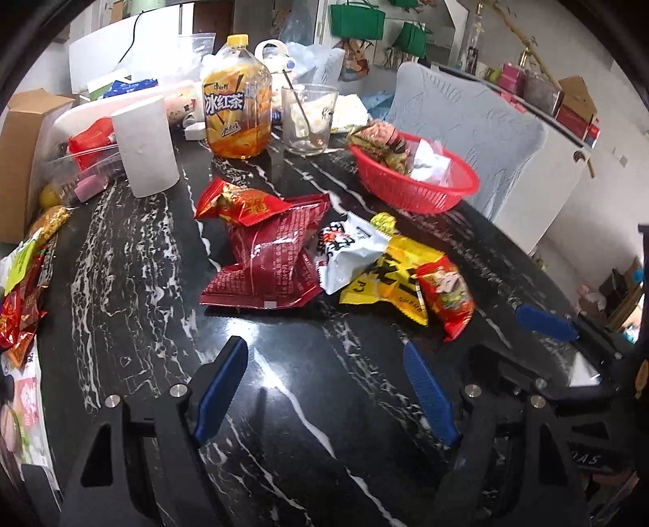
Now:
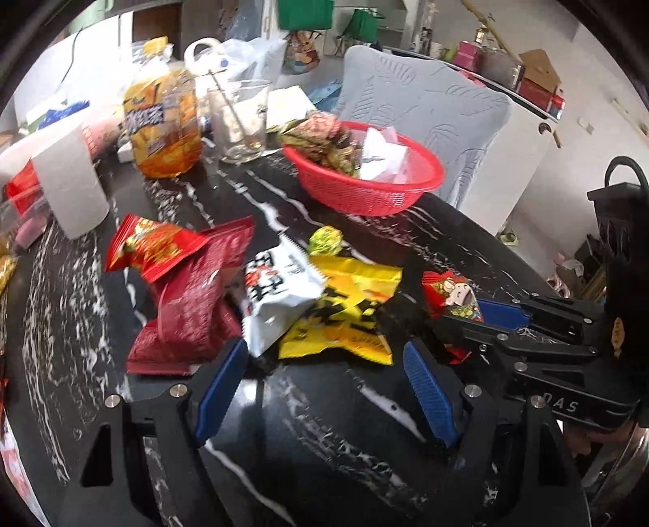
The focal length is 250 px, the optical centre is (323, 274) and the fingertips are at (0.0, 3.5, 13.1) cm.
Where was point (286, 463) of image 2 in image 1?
[335, 394]
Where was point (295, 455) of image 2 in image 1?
[344, 387]
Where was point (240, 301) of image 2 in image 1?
[312, 257]
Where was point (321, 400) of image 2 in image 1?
[370, 344]
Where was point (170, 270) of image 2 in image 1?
[263, 220]
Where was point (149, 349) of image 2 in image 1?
[231, 282]
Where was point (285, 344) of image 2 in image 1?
[346, 293]
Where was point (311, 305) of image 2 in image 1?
[373, 262]
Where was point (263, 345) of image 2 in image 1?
[333, 287]
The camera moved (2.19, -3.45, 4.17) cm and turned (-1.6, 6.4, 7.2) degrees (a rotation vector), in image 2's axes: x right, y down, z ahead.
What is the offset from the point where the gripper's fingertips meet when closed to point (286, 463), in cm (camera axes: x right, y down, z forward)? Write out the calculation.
Same point in image 1: (335, 394)
Lens distortion: too large to triangulate
Estimated depth: about 11.2 cm
Right of the camera: about -2.1 cm
Down from the camera: about 10.8 cm
From the fingertips = (right, down, depth) - fingertips = (-2.1, 10.8, 11.2) - (0.0, 3.5, 13.1) = (-2.1, 7.3, -1.9) cm
Between the fingers? no
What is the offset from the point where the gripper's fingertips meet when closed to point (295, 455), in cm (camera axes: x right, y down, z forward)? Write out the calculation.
Same point in image 1: (344, 387)
Lens distortion: too large to triangulate
Estimated depth: about 11.6 cm
Right of the camera: about -1.6 cm
Down from the camera: about 10.4 cm
From the fingertips = (right, down, depth) - fingertips = (-1.6, 10.4, 11.6) - (0.0, 3.5, 13.1) = (-1.6, 6.9, -1.5) cm
Between the fingers? no
